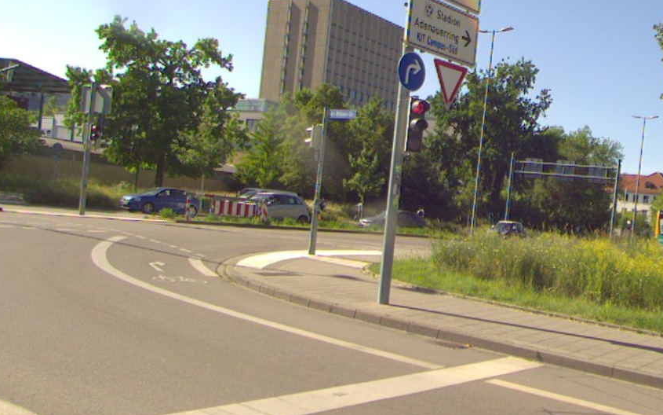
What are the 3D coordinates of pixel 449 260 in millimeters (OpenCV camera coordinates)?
(2507, 1088, 16278)

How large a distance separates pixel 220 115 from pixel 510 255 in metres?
43.6

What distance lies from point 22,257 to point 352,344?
25.0ft

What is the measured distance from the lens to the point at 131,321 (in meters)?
9.34

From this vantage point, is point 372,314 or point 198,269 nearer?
point 372,314

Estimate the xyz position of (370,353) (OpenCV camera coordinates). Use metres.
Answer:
(0.46, 1.59, 8.81)

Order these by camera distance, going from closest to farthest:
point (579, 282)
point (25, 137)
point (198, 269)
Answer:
point (579, 282)
point (198, 269)
point (25, 137)

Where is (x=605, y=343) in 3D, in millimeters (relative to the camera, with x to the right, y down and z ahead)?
(3818, 1822, 10329)

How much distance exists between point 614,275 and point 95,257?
388 inches

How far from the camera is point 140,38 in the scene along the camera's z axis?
2157 inches

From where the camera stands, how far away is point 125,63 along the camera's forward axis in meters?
55.8

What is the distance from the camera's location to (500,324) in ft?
36.4

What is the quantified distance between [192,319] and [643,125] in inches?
2678

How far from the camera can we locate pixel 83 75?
5541cm

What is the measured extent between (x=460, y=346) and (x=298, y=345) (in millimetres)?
2284

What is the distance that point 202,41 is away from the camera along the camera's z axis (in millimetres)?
58112

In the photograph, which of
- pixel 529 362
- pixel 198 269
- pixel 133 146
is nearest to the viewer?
pixel 529 362

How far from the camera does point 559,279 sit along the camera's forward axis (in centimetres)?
1403

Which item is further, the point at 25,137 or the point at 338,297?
the point at 25,137

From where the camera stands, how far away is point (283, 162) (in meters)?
75.8

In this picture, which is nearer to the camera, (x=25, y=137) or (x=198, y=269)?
(x=198, y=269)

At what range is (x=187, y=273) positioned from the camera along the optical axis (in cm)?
1503

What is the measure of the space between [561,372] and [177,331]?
437 cm
